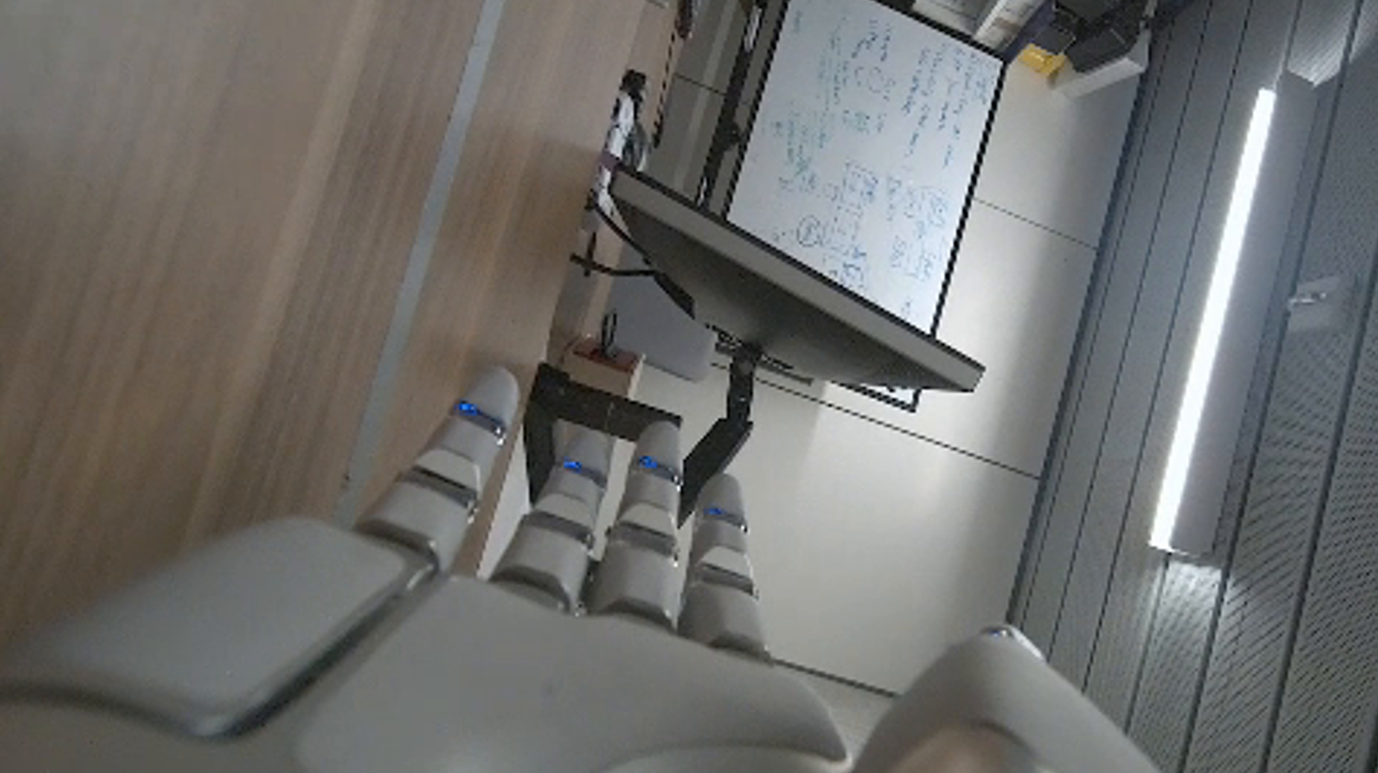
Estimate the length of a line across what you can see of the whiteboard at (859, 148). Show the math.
Actual size ≈ 75.9 cm
Edge pixels: (753, 118), (971, 180)
Apparent size = √((971 − 753)² + (180 − 118)²) = 227 px
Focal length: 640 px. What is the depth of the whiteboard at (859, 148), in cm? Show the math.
Distance = focal length × actual size / apparent size = 640 × 75.9 / 227 = 214.0 cm
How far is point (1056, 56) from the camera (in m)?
2.38
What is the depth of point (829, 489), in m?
2.36
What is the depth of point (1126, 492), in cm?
204.6
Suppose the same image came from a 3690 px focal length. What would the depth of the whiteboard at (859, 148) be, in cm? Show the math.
Distance = focal length × actual size / apparent size = 3690 × 75.9 / 227 = 1233.8 cm
